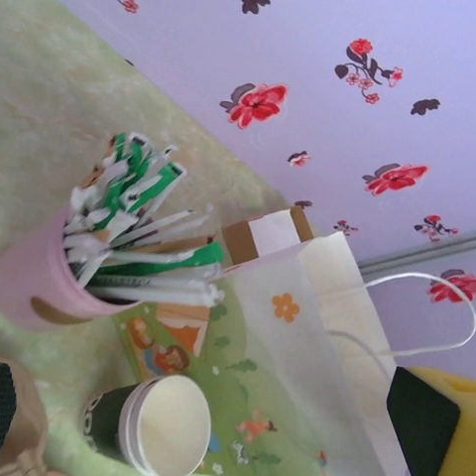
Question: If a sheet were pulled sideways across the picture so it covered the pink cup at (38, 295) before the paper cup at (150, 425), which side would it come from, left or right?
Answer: left

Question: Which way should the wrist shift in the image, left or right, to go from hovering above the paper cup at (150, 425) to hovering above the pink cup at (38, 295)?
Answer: left

